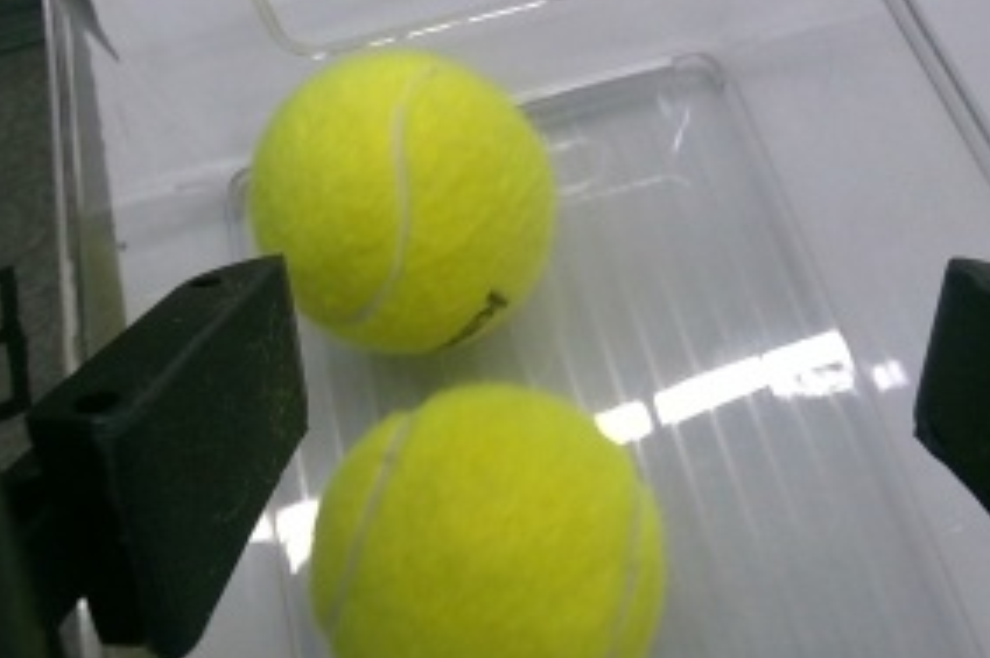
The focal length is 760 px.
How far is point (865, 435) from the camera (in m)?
0.186
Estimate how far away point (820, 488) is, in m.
0.182
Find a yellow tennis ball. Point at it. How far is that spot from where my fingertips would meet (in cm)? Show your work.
Where the fingertips would meet: pixel (596, 331), depth ≈ 10.8 cm
Yellow tennis ball: pixel (400, 176), depth ≈ 13.9 cm
Ahead = object depth - fingertip depth = 13.9 - 10.8 = 3.1 cm
Right of the fingertips ≈ -3.4 cm
Down from the fingertips ≈ -3.0 cm
Straight-line distance = √(ahead² + right² + down²) = √(3.1² + (-3.4)² + (-3.0)²) = 5.5 cm
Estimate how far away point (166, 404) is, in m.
0.071
